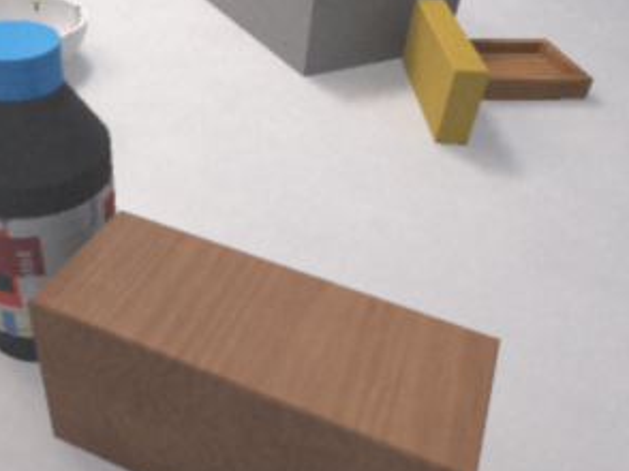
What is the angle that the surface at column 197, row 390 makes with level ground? 90°
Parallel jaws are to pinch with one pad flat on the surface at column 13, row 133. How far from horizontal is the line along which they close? 33°
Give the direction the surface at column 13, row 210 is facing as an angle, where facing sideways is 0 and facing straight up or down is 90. 0°
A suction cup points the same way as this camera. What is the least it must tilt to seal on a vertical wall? 39°
